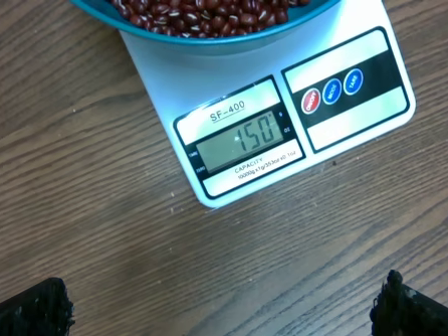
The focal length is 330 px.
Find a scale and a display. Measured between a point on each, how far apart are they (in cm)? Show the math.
Scale: at (266, 109), depth ≈ 20.3 cm
Display: at (255, 134), depth ≈ 20.5 cm
Difference across the image ≈ 1.7 cm
Depth difference = 20.5 − 20.3 = 0.2 cm
Total distance = √(difference across the image² + depth difference²) = √(1.7² + 0.2²) = 1.7 cm
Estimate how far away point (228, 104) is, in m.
0.202
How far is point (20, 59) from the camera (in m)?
0.219
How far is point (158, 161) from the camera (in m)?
0.223
